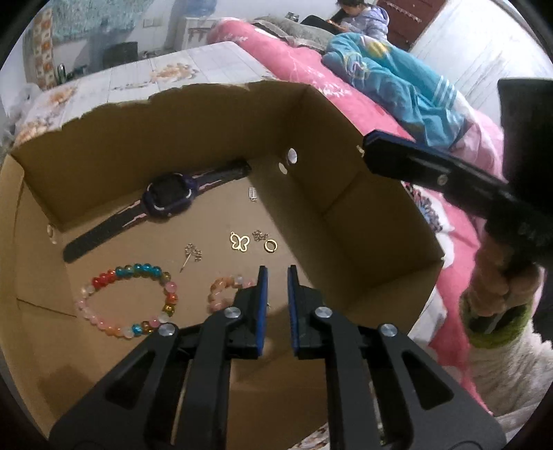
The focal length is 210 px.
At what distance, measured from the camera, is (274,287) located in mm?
196

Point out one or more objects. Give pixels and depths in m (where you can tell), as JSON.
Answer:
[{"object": "blue blanket", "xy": [397, 82], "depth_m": 0.445}, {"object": "multicoloured bead bracelet", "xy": [127, 301]}, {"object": "pink bead bracelet", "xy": [225, 290]}, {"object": "gold butterfly charm", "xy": [240, 241], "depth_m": 0.205}, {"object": "purple watch", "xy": [166, 199], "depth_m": 0.183}, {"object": "open cardboard box", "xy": [363, 215], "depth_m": 0.199}]

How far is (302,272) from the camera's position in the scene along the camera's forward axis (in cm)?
21.4

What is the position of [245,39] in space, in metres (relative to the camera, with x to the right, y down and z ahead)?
(-0.096, -0.526, 0.446)

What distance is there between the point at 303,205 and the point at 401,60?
704 millimetres

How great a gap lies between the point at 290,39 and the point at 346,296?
73.3 centimetres

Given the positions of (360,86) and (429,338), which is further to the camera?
(360,86)

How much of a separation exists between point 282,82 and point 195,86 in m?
0.085

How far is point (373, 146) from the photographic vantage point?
3.50 inches

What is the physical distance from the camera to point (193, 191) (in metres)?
0.201

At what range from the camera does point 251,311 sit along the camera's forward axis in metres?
0.081

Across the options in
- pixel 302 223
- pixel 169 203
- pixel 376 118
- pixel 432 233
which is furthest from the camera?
pixel 376 118

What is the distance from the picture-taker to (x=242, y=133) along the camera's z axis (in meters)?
0.211

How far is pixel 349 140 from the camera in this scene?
18.3 centimetres

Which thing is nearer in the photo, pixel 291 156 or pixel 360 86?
pixel 291 156

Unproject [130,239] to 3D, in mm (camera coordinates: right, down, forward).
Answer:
(-140, 18, 165)

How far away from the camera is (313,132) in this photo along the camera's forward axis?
0.215 meters

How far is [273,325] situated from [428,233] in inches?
6.30
